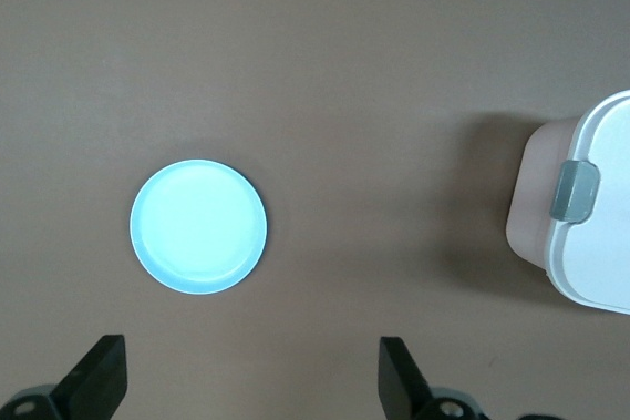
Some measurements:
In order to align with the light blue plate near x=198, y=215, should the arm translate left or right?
left

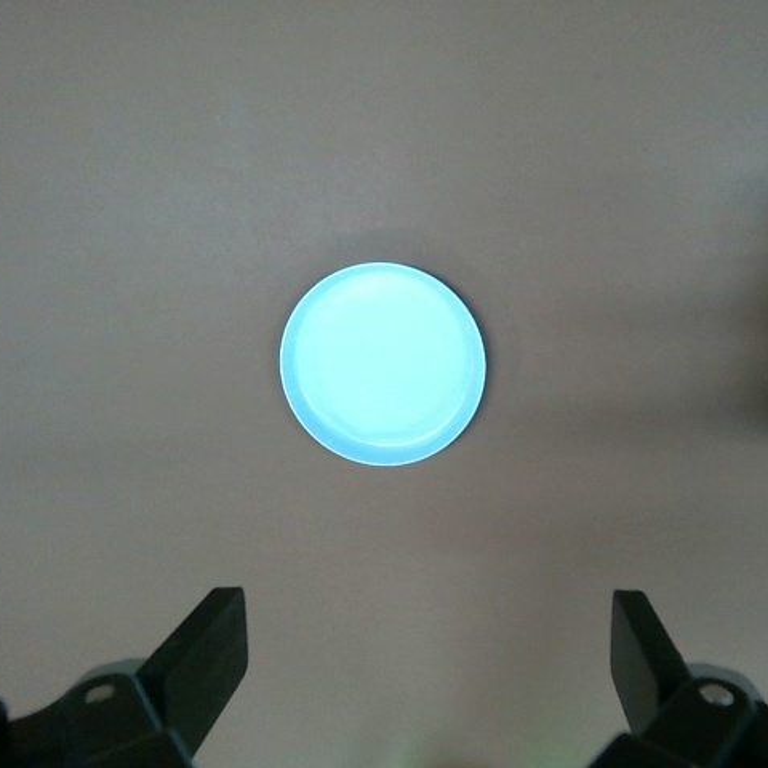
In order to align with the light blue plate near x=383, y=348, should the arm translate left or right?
left

